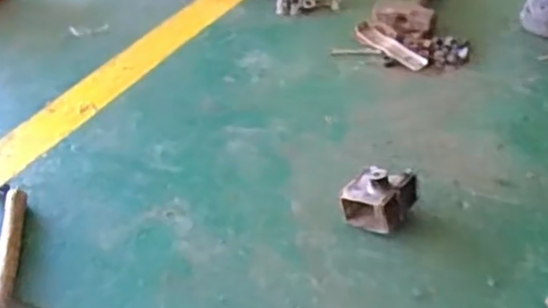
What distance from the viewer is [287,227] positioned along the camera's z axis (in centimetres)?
115.1

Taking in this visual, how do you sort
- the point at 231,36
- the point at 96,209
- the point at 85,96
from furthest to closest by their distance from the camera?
the point at 231,36
the point at 85,96
the point at 96,209

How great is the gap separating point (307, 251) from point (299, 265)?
0.034 m

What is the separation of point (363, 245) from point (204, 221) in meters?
0.261

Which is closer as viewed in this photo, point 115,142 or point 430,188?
point 430,188

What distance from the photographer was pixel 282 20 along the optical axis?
5.458 ft

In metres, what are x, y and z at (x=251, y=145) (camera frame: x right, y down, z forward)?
(-0.042, -0.017, 1.312)

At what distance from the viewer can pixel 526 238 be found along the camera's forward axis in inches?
43.57

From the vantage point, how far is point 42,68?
1576mm

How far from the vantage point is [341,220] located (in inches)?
44.82

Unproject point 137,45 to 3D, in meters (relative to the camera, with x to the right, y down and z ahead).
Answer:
(-0.320, -0.255, 1.637)

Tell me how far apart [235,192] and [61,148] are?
0.368 meters

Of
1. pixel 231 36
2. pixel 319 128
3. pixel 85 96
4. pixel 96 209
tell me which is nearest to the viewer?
pixel 96 209

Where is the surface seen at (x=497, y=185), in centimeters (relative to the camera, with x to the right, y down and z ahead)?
(37.6, 5.2, 120.6)

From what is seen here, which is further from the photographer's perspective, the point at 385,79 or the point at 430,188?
the point at 385,79

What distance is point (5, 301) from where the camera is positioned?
40.42 inches

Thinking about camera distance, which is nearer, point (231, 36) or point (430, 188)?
point (430, 188)

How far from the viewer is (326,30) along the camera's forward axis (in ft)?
5.320

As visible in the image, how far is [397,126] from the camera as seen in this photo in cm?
131.9

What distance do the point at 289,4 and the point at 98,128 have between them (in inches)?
23.88

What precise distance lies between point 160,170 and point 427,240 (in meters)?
0.479

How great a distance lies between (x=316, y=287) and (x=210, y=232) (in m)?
0.204

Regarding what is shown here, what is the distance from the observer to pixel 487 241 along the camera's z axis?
3.623 feet
